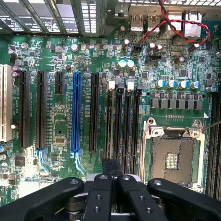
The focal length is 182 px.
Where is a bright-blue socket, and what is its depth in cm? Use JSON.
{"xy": [76, 115], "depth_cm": 20.7}
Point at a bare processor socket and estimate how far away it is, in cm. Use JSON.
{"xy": [173, 157], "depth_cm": 21.5}
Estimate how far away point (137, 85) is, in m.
0.194
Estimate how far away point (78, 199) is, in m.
0.098
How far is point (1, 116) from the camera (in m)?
0.197
